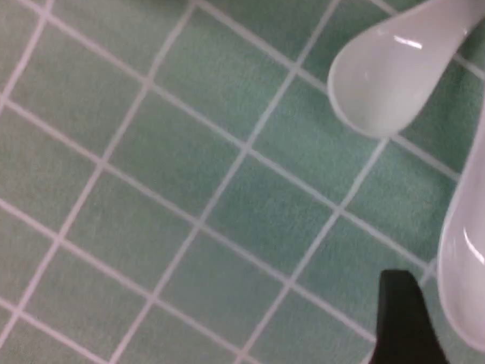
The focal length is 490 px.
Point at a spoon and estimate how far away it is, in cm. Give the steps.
Position in the image: (390, 64)
Edges: (376, 24), (443, 70)
Size in the image = sqrt((443 - 376)^2 + (70 - 24)^2) = 81 px
Physical size: about 3.2 cm
Distance from the camera = focal length * physical size / size in the image = 490 * 3.2 / 81 = 19.4 cm
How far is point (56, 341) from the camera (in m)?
0.222
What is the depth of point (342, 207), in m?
0.211
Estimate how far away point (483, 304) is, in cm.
19.4
